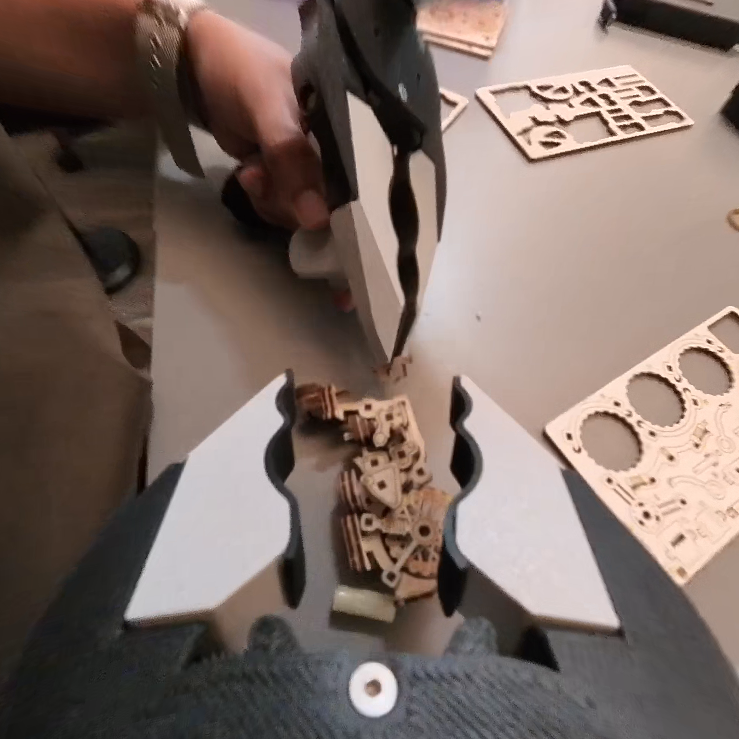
Q: What's the depth of the surface at (330, 364) in this frame? Answer in cm. Reply in plain English.
A: The range from the camera to the surface at (330, 364) is 21.7 centimeters.
Q: What is the range offset of the grey tabletop @ (570, 264) behind the half-built laser-cut wooden model @ (384, 487)? Answer in cm. Reply in plain English.
A: The difference in camera distance, the grey tabletop @ (570, 264) minus the half-built laser-cut wooden model @ (384, 487), is 10.8 centimeters.
Q: Please tell me whether the surface at (381, 520) or the surface at (144, 168) is farther from the camera. Reply in plain English.
A: Of the two, the surface at (381, 520) and the surface at (144, 168), the farther is the surface at (144, 168).
Q: Along the viewing direction, how far away is the surface at (160, 283)? Answer in cm. Reply in plain English.
A: Measured from the camera, the surface at (160, 283) is 23.6 centimeters away.
Q: Measure the straight-line distance from the half-built laser-cut wooden model @ (384, 487) to the grey tabletop @ (570, 264). Answer in cm. Reply in plain English.
A: The straight-line distance between the half-built laser-cut wooden model @ (384, 487) and the grey tabletop @ (570, 264) is 20.2 centimeters.
Q: Roughly how much farther back than the surface at (247, 591) is the surface at (59, 52)? Answer in cm. Reply in plain English.
A: The range offset of the surface at (59, 52) beyond the surface at (247, 591) is 16.6 centimeters.
Q: What's the length of the vector from the surface at (144, 168) to the surface at (247, 591)? Answer in cm. Reply in plain English.
A: The surface at (144, 168) and the surface at (247, 591) sit about 160.3 centimeters from each other.
Q: For the log: distance between the surface at (330, 364) and the surface at (59, 52)? Answer in cm. Reply in plain English.
A: As the crow flies, the surface at (330, 364) to the surface at (59, 52) is 21.1 centimeters.
